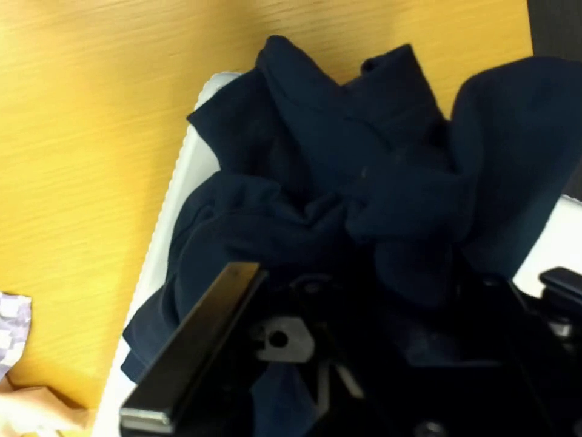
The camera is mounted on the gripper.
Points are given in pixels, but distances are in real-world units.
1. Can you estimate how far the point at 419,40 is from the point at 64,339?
41.1 cm
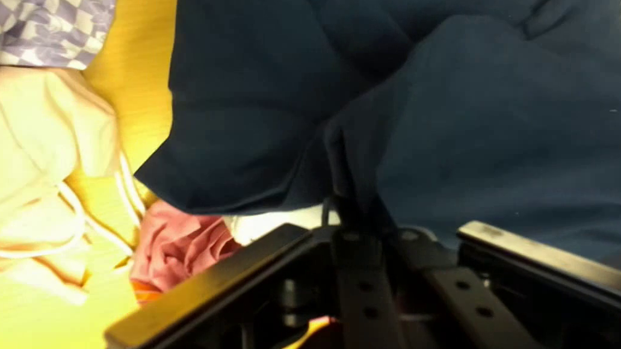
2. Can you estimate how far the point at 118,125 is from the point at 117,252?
12.3 cm
